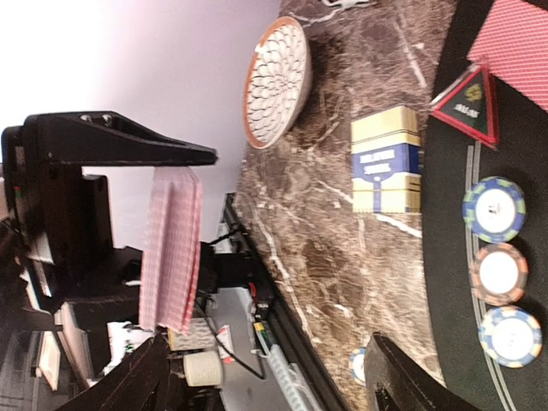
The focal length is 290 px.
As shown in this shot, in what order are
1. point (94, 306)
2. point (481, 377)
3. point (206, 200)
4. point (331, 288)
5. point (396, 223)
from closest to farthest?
point (94, 306) < point (481, 377) < point (396, 223) < point (331, 288) < point (206, 200)

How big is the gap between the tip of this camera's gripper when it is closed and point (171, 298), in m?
0.041

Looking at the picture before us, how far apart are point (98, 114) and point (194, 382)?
76.7cm

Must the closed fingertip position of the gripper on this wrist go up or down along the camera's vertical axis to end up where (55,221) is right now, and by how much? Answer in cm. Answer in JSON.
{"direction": "up", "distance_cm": 4.5}

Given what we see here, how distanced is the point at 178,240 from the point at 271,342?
408 mm

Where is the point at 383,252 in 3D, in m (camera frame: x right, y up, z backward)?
(0.109, -0.043, -0.256)

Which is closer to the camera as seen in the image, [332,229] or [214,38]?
[332,229]

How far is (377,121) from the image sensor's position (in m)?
0.239

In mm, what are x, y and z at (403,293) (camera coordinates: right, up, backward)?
(120, -76, -230)

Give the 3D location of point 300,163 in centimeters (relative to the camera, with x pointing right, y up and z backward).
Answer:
(4.7, 5.7, -39.3)

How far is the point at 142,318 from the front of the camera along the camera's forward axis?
0.105m

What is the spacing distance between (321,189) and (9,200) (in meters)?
0.312

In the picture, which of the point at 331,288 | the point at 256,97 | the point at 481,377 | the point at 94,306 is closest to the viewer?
the point at 94,306

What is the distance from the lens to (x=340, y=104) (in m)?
0.317

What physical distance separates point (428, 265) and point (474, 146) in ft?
0.321

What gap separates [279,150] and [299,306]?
9.31 inches

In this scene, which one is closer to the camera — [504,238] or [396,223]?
[504,238]

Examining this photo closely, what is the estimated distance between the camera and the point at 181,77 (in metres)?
0.512

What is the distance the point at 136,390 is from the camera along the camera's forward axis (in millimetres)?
67

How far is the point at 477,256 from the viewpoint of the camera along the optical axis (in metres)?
0.159

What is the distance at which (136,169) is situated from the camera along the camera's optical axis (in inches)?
22.49

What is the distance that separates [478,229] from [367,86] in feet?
0.614

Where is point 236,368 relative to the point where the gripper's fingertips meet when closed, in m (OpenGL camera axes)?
(-0.067, -0.315, -0.499)

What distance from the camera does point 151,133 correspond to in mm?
143

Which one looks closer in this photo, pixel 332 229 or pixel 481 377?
pixel 481 377

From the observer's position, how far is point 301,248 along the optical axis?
38.6 cm

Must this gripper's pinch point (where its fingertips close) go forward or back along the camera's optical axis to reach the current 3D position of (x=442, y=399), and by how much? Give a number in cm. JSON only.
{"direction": "back", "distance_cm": 4.3}
